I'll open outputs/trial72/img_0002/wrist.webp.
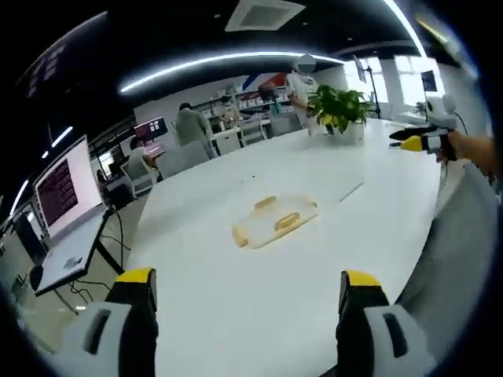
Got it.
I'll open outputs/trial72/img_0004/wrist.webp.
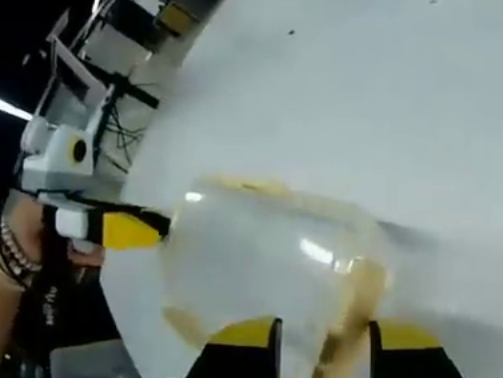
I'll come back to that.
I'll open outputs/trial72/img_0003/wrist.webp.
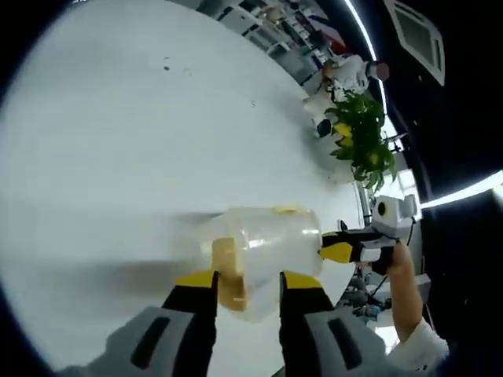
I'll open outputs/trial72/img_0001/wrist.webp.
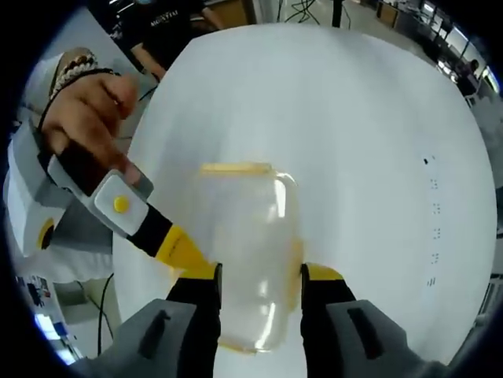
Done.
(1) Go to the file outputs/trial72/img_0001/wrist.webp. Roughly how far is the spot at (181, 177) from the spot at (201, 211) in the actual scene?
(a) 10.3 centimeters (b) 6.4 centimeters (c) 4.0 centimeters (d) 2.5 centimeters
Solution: b
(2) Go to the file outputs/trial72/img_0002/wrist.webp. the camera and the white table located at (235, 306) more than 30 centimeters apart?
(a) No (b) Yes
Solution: a
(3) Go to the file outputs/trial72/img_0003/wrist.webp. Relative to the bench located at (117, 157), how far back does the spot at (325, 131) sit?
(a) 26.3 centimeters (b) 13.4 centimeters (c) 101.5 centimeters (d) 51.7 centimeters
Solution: d
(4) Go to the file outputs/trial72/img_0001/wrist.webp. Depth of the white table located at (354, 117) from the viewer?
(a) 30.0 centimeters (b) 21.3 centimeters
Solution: b
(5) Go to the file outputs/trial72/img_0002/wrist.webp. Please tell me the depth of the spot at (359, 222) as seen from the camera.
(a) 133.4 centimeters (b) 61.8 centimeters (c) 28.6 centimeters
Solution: c
